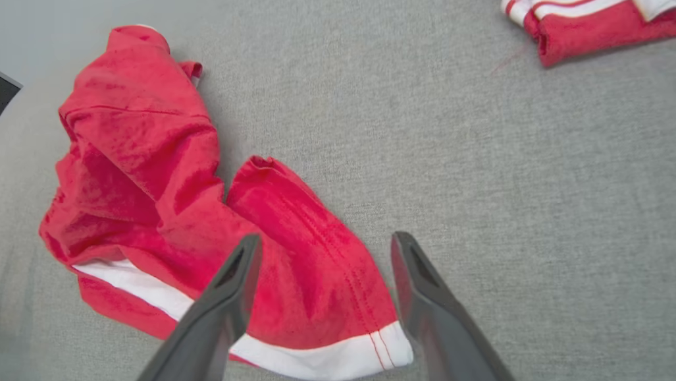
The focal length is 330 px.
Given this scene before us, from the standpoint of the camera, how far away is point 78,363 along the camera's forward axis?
8.87 inches

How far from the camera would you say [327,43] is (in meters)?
0.244

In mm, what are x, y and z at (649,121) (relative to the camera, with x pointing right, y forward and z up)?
(144, 154, 32)

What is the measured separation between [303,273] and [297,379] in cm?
5.4

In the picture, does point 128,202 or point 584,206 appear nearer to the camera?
point 584,206

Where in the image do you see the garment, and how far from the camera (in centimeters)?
(164, 180), 19.4 centimeters

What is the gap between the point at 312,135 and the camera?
21.2cm

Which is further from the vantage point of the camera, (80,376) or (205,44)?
(205,44)

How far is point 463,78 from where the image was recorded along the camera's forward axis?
0.192m

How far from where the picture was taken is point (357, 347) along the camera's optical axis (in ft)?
0.492

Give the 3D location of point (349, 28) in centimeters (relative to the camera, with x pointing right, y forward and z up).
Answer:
(0.8, 24.3, 11.7)

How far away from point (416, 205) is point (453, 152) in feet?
0.114

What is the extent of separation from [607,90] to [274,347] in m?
0.208

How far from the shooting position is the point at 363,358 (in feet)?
0.485

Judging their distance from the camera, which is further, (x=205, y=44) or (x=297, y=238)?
(x=205, y=44)

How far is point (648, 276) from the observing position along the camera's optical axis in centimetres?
13.3

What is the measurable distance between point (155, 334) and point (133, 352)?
30 mm

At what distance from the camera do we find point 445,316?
0.238 ft
